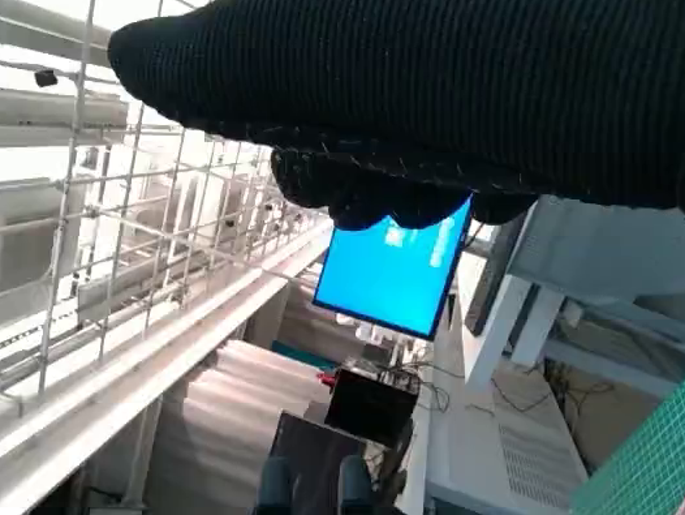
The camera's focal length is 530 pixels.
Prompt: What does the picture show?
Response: It shows a tilted view of a cluttered indoor workspace with a bright blue screen, a gridded window and a black, ribbed, glove-like shape across the top.

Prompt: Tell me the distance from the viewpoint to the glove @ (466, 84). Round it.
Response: Looks like 6 cm.

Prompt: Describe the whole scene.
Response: A black ribbed glove or sleeve-like shape stretches across the top of the view, partly covering a screen lit bright blue. On the left, a window with a metal grid lets in strong light, and on the right there is pale furniture with loose cables and a green mesh-like object. Dark flat objects and more cables sit lower down, with two dark gripper tips at the bottom edge.

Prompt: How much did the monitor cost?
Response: Can't tell from the photo.

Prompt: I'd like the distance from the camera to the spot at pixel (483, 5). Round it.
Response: It's roughly 6 cm from the lens.

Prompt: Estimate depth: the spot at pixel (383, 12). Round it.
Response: Roughly 6 cm.

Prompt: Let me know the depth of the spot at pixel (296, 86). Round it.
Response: Around 7 cm.

